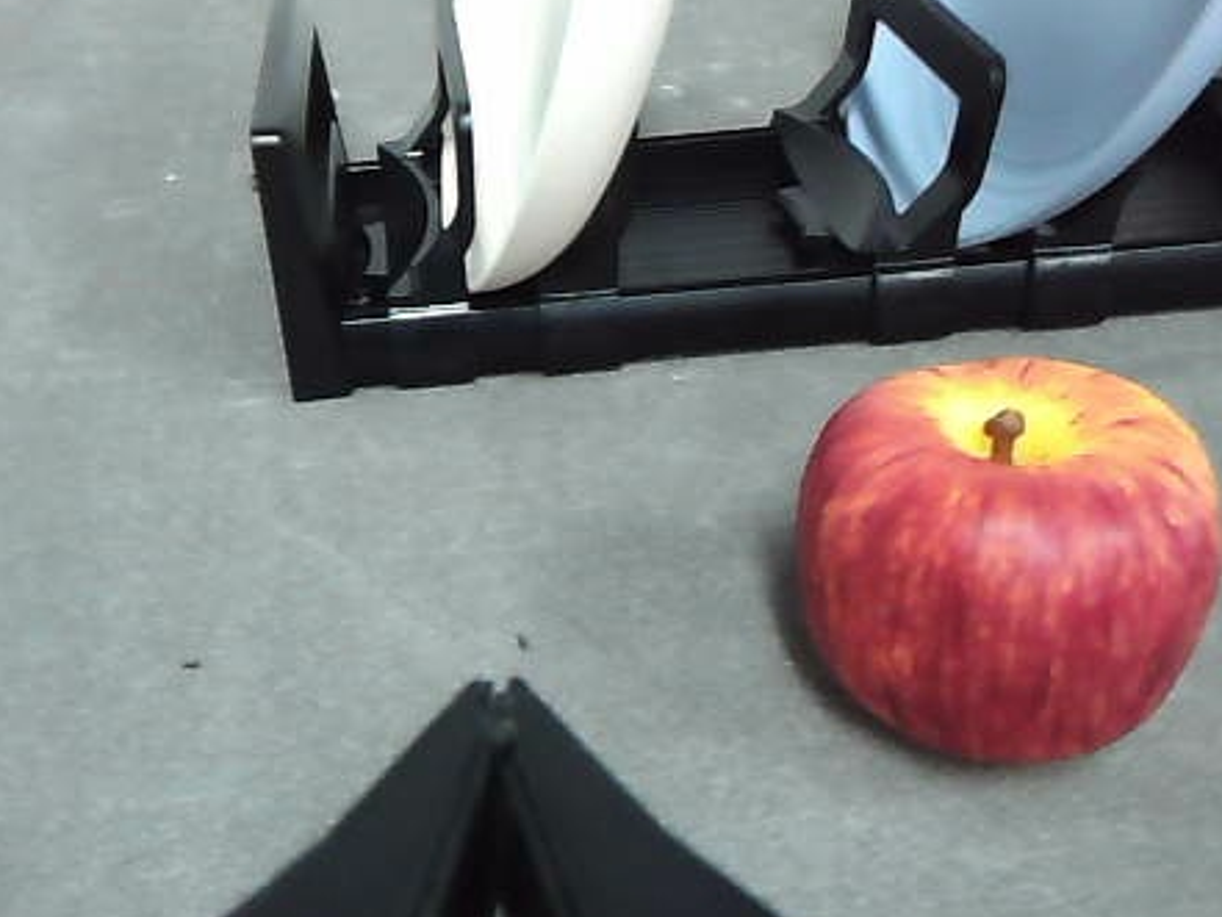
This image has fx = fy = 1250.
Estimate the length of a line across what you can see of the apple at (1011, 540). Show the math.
Real span ≈ 7.6 cm
Edge pixels: (1011, 358), (1011, 760)
Span in pixels = 760 - 358 = 402 px
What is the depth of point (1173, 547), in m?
0.208
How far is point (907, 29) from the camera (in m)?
0.369
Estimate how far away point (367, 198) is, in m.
0.412
